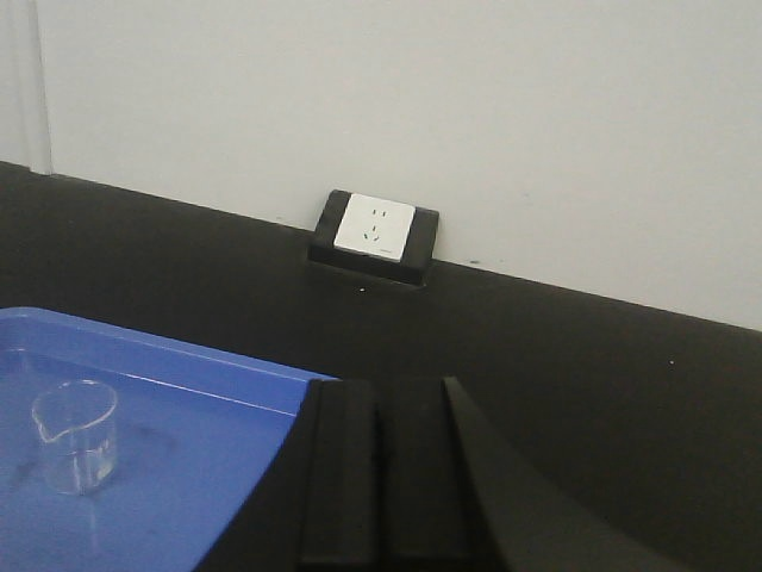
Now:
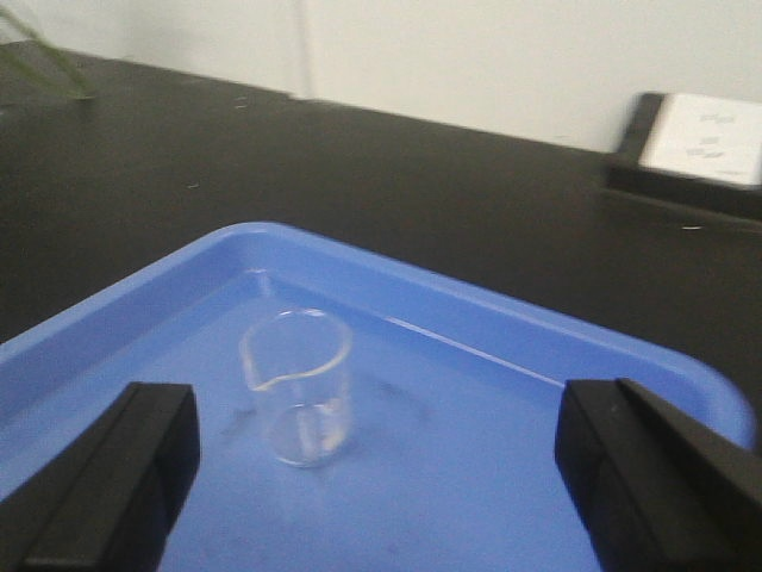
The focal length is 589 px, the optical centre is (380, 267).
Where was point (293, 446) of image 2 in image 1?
[71, 480]
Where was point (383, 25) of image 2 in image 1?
[123, 118]
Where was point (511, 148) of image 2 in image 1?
[240, 226]
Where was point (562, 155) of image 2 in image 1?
[279, 233]
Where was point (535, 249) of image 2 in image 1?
[255, 313]
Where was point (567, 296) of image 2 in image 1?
[276, 346]
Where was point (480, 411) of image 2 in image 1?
[212, 436]
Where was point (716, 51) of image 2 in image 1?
[375, 166]
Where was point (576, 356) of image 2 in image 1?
[276, 389]
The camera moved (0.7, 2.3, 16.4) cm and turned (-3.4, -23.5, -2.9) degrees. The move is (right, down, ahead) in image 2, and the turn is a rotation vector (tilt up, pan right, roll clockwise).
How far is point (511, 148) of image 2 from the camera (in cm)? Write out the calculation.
Match in image 1: (240, 226)
Lens distortion: small
Corrected for the turn = (240, 226) rotated by (3.4, 23.5, 2.9) degrees = (488, 190)
Parallax in y = 190 − 148 = 42 px
Pixels from centre = 190 − 267 = -77 px
Depth = (focal length × move down − pixels from centre × move ahead) ÷ parallax = (589 × 2.3 − (-77) × 16.4) ÷ 42 = (1354.7 − (-1262.8)) ÷ 42 = 2617.5 ÷ 42 = 62.3 cm
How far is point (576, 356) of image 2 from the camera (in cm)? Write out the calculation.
Match in image 1: (276, 389)
Lens distortion: small
Corrected for the turn = (276, 389) rotated by (3.4, 23.5, 2.9) degrees = (516, 354)
Parallax in x = 516 − 576 = -60 px
Pixels from centre = 516 − 380 = 136 px
Depth = (focal length × move right − pixels from centre × move ahead) ÷ parallax = (589 × 0.7 − 136 × 16.4) ÷ (-60) = (412.3 − 2230.4) ÷ (-60) = -1818.1 ÷ (-60) = 30.3 cm
